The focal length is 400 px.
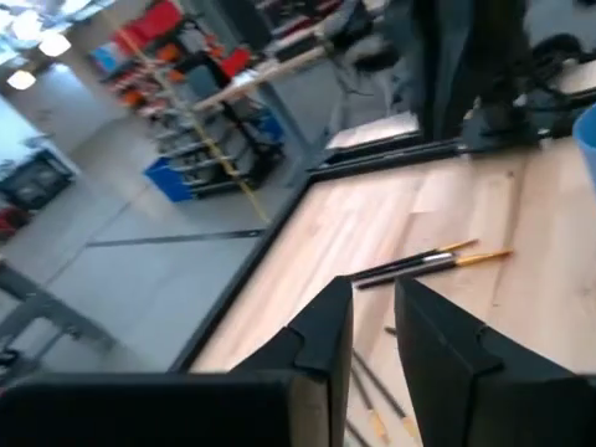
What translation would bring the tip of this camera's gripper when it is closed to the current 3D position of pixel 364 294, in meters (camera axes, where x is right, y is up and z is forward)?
(0.061, -0.067, 0.377)

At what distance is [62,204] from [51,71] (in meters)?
1.73

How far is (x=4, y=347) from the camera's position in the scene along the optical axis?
240.9 centimetres

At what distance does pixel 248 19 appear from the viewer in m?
3.04

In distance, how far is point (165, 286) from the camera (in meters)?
2.82

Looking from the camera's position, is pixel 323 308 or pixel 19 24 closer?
pixel 323 308

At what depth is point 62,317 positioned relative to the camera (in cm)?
258.9

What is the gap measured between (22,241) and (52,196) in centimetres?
68.1

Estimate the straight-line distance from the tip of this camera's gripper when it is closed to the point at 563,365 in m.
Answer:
0.28

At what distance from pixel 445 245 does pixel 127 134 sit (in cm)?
615.1

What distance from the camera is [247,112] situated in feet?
10.61

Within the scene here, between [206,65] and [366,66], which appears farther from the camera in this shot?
[206,65]

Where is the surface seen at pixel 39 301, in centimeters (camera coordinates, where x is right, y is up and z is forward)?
(-149.3, -45.1, 246.6)

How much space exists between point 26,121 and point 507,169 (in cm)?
641.3

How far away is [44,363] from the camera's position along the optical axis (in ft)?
9.72

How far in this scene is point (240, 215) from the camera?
301.2cm

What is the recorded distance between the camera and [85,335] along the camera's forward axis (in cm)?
276.0

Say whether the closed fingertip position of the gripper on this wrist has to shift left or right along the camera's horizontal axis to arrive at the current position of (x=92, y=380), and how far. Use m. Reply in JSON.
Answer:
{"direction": "left", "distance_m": 0.039}

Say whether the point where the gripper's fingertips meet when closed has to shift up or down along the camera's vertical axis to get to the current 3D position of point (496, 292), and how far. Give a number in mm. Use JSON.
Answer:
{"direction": "down", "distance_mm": 48}

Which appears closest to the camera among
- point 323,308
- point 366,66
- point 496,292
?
point 323,308

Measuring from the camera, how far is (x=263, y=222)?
8.898 feet

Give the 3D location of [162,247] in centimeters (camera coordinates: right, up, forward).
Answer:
(-109.1, -19.7, 337.3)

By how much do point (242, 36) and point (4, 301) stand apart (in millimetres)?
2430

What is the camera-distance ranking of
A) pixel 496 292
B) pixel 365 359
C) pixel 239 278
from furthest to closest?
pixel 239 278 > pixel 365 359 > pixel 496 292

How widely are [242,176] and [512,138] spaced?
106.26 inches

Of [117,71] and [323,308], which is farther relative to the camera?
[117,71]

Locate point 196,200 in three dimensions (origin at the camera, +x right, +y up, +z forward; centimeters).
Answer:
(-91.2, 21.0, 378.1)
